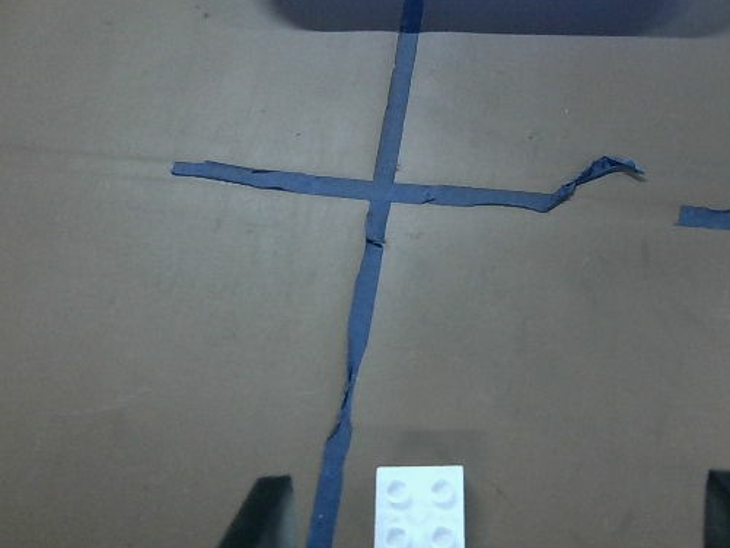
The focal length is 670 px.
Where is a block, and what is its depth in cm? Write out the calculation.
Position in the image: (418, 500)
Edges: (376, 515), (464, 515)
Apparent size = 464 - 376 = 88 px
Actual size ≈ 3.1 cm
Depth = focal length * actual size / apparent size = 670 * 3.1 / 88 = 23.6 cm
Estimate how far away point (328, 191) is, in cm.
31.3
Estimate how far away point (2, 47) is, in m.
0.356
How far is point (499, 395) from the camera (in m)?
0.274
